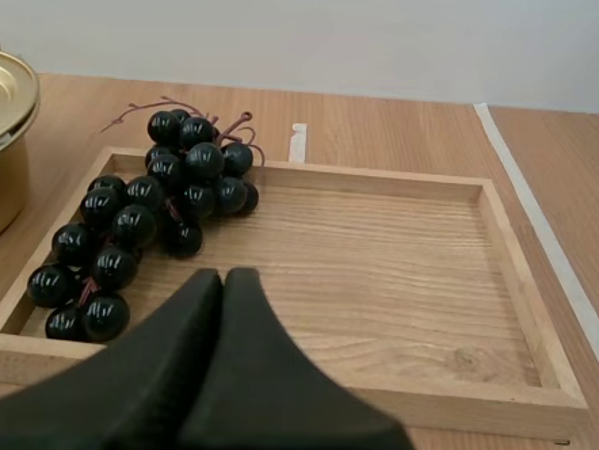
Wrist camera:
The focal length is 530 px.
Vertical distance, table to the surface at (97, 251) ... 0.04m
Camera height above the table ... 0.22m
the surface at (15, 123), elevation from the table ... 0.07m
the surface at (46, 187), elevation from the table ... 0.00m
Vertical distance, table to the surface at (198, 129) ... 0.06m
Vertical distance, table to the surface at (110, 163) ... 0.02m
